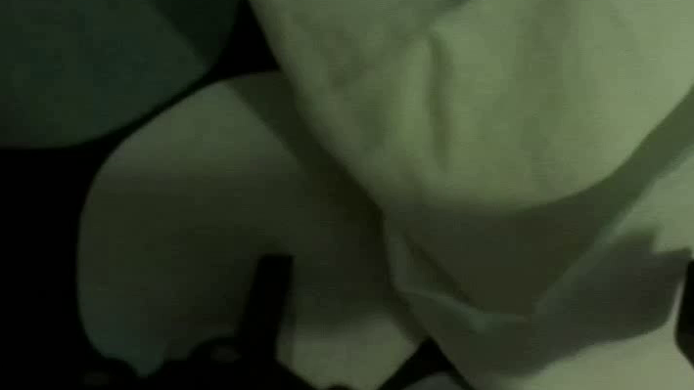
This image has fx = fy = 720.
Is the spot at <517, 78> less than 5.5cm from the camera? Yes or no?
no
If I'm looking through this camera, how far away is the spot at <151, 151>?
15cm from the camera.
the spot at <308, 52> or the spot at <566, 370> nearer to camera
The nearer one is the spot at <308, 52>.
